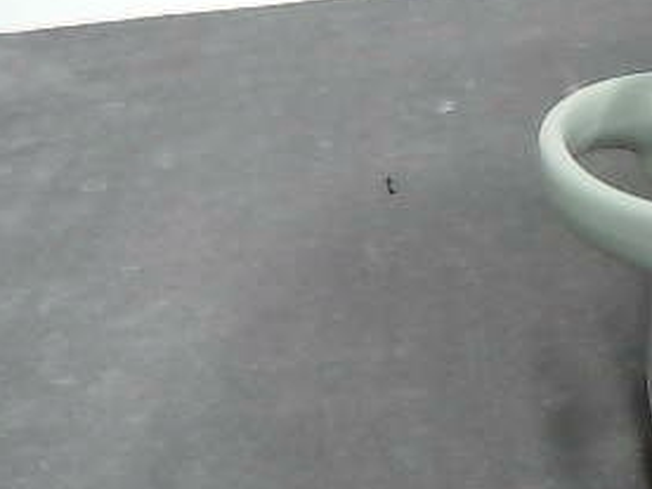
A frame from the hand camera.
Operator: Work out how far the spot at pixel (402, 400) is from the camera's viewpoint. I need it in mm. Leave out the unit.
Robot: 342
Operator: Does the spot at pixel (29, 57) lie farther from the camera than the spot at pixel (646, 445)? Reply YES or NO.
Robot: YES
Operator: The spot at pixel (603, 376) vs the spot at pixel (261, 62), which is nearer the lens?
Robot: spot at pixel (603, 376)
Operator: Based on this photo, what's the distance between the spot at pixel (646, 445) and the spot at pixel (31, 298), in mm? Leave out the unit.
Robot: 247
Operator: Give me the depth of the spot at pixel (348, 433). I need it in mm. Leave out the unit.
Robot: 331
Operator: What's the camera's distance to the spot at pixel (31, 298), in mm? Leave out the unit.
Robot: 432
Operator: How far is the spot at pixel (603, 376) from the spot at pixel (348, 433), in mm? Leave out the unit.
Robot: 84
